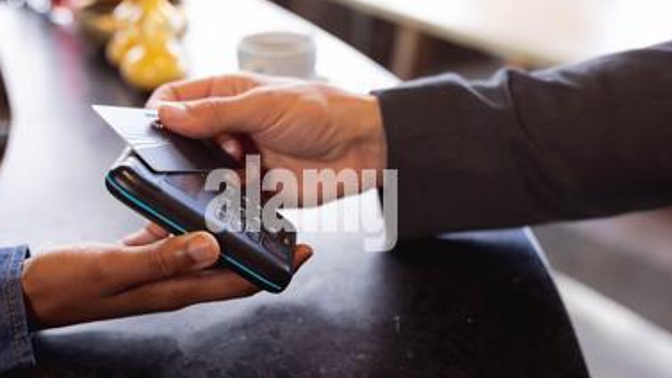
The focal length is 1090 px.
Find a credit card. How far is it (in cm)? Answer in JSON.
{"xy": [163, 141], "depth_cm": 56.9}
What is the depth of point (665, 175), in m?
0.64
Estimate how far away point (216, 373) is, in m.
0.53
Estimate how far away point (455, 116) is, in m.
0.64
